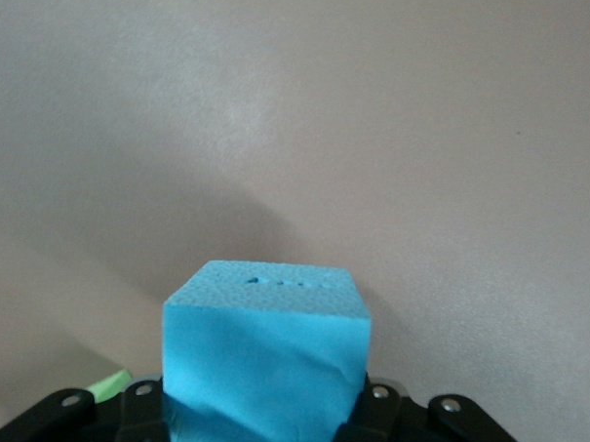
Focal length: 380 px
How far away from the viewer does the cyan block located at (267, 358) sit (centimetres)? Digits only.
10.5

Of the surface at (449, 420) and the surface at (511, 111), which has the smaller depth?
surface at (449, 420)

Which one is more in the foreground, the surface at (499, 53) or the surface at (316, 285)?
surface at (316, 285)

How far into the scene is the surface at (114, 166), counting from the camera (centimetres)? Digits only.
21.5

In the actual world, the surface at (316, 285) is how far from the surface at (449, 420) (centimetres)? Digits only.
6.1

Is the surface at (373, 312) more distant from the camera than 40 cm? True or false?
false

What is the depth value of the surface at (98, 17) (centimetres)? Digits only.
20.9

